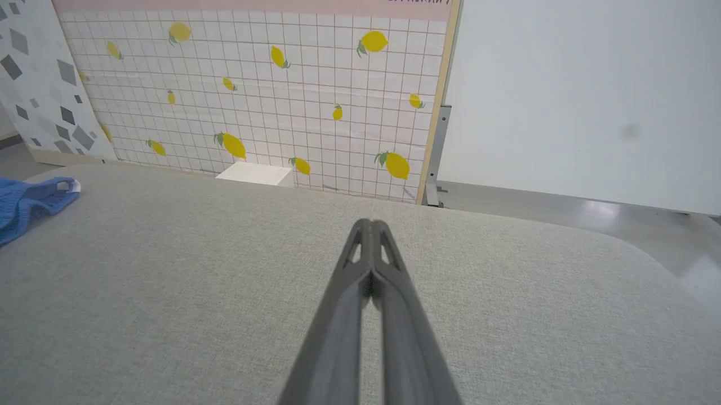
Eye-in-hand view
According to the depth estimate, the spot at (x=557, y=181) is 1020 mm from the camera.
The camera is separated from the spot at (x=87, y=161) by 1179 mm.
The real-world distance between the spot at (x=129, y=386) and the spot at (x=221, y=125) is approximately 913 mm.
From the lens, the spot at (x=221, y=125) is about 960 mm away.
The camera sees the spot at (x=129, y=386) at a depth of 199 mm.
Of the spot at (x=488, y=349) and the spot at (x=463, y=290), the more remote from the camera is the spot at (x=463, y=290).
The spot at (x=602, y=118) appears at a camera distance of 882 mm.
